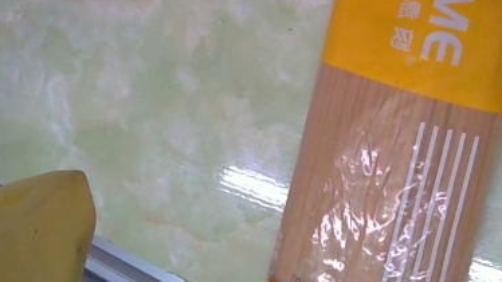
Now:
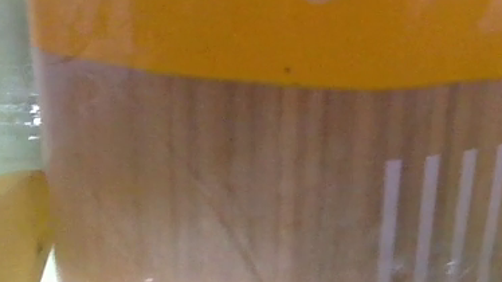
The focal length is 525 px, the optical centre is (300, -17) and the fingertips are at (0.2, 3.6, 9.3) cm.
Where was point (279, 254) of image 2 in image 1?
[380, 147]
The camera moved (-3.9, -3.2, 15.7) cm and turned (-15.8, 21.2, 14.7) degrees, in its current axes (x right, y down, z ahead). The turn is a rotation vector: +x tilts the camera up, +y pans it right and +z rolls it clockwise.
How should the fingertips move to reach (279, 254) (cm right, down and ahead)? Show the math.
In image 1: (380, 147)
Lens distortion: small
With the camera's turn undone = (380, 147) rotated by (15.8, -21.2, -14.7) degrees = (204, -2)
Disparity in y = -2 - 254 = -256 px
Pixels from centre = -2 - (-17) = 15 px
Depth = (focal length * move down - pixels from centre * move ahead) / disparity = (525 * (-3.2) - 15 * 15.7) / (-256) = (-1680 - 235.5) / (-256) = -1915.5 / (-256) = 7.5 cm
Right of the camera = (x - centre x) * depth / focal length = (279 - 300) * 7.5 / 525 = -0.3 cm
Down from the camera = (y - centre y) * depth / focal length = (254 - (-17)) * 7.5 / 525 = 3.9 cm
Offset = (right, down, depth) - fingertips = (-0.3, 3.9, 7.5) - (0.2, 3.6, 9.3) = (-0.5, 0.3, -1.8) cm
Would the fingertips close on that exact spot? yes
